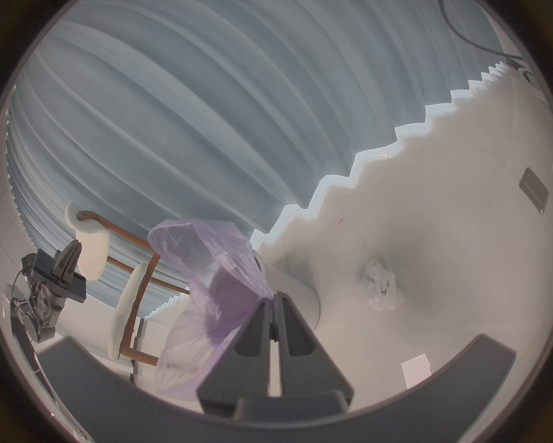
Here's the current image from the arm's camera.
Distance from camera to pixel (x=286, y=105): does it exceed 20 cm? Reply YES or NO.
YES
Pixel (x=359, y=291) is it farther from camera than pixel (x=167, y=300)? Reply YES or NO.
NO
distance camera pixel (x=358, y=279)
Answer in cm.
34.5
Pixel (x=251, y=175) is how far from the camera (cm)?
57.1
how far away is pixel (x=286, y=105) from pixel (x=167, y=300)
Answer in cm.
206.7
